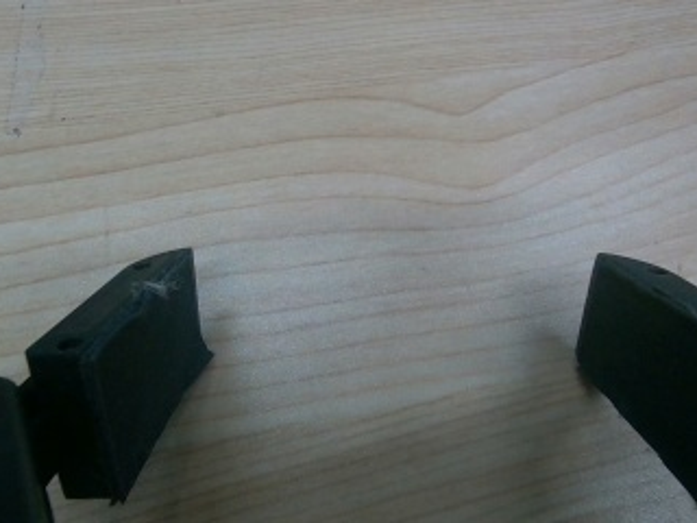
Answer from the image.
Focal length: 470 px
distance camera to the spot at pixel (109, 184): 0.12 m
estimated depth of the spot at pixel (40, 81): 0.13 m
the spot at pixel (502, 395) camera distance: 0.10 m
